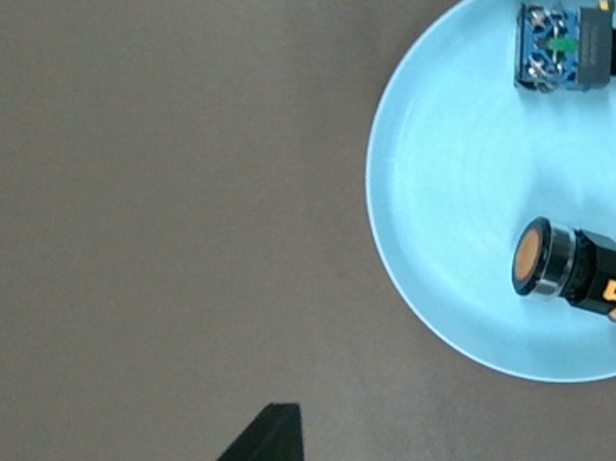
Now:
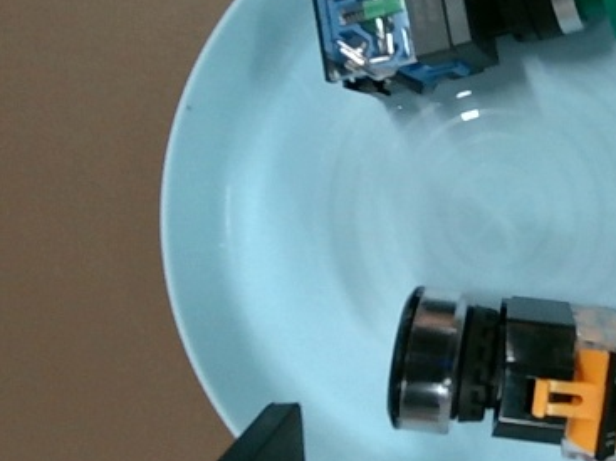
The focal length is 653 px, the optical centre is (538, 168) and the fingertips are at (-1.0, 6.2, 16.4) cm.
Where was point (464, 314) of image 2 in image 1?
[574, 239]
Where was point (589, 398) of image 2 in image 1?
out of view
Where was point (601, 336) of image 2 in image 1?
out of view
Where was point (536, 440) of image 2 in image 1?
[595, 311]
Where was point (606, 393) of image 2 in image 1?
out of view
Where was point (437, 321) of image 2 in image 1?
[563, 242]
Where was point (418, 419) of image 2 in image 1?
[540, 292]
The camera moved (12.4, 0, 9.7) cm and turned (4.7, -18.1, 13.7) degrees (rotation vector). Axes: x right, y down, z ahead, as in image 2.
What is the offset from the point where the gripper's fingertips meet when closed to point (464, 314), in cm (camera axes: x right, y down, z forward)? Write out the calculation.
Match in image 1: (574, 239)
Lens distortion: small
Corrected for the turn = (574, 239) rotated by (-4.7, 18.1, -13.7) degrees = (817, 264)
Shift in x = 817 - 464 = 353 px
Pixels from centre = 817 - 538 = 279 px
Depth = (focal length * move right - pixels from centre * move ahead) / shift = (653 * 12.4 - 279 * 9.7) / 353 = (8097.2 - 2706.3) / 353 = 5390.9 / 353 = 15.3 cm
Right of the camera = (x - centre x) * depth / focal length = (464 - 538) * 15.3 / 653 = -1.7 cm
Down from the camera = (y - centre y) * depth / focal length = (314 - 168) * 15.3 / 653 = 3.4 cm
From the fingertips = (right, down, depth) - fingertips = (-1.7, 3.4, 15.3) - (-1.0, 6.2, 16.4) = (-0.7, -2.8, -1.1) cm
If I closed now, would that point be between the fingertips? no
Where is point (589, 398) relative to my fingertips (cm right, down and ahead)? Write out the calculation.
Match in image 1: out of view, so can't triangulate
Estimated depth ≈ 14.7 cm
Right of the camera = (x - centre x) * depth / focal length = (589 - 538) * 14.7 / 653 = 1.1 cm
Down from the camera = (y - centre y) * depth / focal length = (398 - 168) * 14.7 / 653 = 5.2 cm
From the fingertips = (right, down, depth) - fingertips = (1.1, 5.2, 14.7) - (-1.0, 6.2, 16.4) = (2.1, -1.0, -1.7) cm
If I closed now, would that point be between the fingertips? maybe
